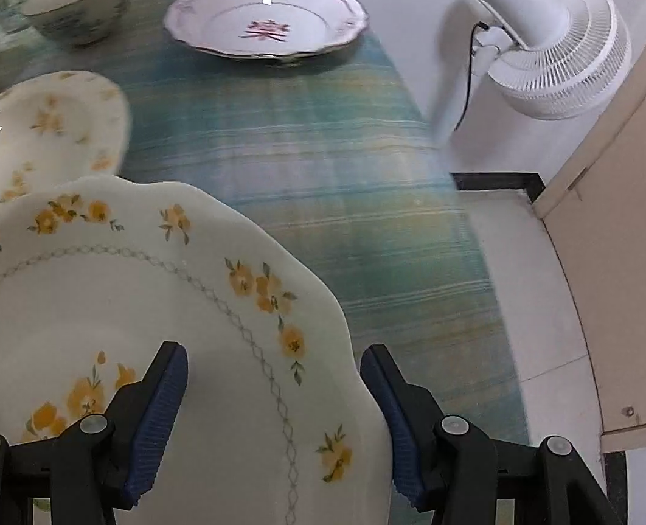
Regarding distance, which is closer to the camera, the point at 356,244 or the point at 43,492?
the point at 43,492

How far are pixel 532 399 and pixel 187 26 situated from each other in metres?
1.125

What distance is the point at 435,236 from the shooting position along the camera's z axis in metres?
0.215

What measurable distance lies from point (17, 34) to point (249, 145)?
0.410 meters

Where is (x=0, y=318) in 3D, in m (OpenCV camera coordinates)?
(-0.133, 0.025, 0.113)

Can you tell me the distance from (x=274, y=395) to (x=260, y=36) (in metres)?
0.299

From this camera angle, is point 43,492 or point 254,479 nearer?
point 43,492

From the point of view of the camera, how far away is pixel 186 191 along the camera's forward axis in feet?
0.404

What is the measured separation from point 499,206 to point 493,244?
0.160m

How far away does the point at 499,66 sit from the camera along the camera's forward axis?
0.503 m

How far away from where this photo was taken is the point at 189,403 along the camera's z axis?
0.375 feet

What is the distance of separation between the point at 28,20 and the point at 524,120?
3.595ft

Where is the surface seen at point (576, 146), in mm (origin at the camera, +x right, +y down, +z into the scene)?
(840, -363, 971)

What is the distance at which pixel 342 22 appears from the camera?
11.09 inches

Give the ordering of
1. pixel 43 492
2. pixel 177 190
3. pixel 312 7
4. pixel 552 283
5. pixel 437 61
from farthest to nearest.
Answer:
pixel 552 283 → pixel 437 61 → pixel 312 7 → pixel 177 190 → pixel 43 492

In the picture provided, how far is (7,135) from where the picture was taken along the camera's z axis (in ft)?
0.660

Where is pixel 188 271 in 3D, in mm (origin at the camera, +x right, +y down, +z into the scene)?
(-46, 3, 124)

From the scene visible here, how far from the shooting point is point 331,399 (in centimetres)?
9.6

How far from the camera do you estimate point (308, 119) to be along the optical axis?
246 millimetres

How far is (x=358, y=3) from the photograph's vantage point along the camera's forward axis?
282 mm

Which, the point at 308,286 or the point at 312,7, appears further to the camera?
the point at 312,7

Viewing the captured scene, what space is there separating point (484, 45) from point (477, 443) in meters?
0.589

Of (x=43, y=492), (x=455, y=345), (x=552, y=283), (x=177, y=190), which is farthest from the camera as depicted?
(x=552, y=283)
